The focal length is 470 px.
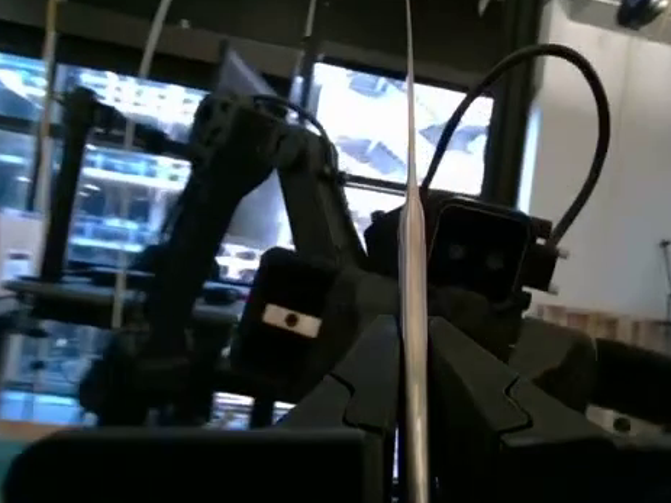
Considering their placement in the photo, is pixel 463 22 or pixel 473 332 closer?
pixel 473 332

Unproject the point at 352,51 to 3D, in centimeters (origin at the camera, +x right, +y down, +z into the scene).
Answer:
(11.9, -133.3, 312.9)

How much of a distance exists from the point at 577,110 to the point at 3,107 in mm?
3517

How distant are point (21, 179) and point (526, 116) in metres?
3.185

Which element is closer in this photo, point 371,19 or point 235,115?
point 235,115

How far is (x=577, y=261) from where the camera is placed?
9.586ft

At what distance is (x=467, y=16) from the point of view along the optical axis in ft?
10.292

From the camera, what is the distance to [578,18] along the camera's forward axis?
2980mm

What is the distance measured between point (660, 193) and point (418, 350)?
3.419m

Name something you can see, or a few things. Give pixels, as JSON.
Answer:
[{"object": "thin steel utensil", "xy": [412, 280]}]

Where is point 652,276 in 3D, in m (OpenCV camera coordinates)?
(2.050, 0.159, 2.894)

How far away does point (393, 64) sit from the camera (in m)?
3.144

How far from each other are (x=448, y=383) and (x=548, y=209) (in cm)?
317.9

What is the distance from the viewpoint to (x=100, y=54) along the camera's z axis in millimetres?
3009

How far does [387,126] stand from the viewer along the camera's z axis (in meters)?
3.212

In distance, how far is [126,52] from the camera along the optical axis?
3021mm

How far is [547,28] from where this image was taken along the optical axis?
120.83 inches

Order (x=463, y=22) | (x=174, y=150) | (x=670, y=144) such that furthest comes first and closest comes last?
(x=463, y=22), (x=670, y=144), (x=174, y=150)
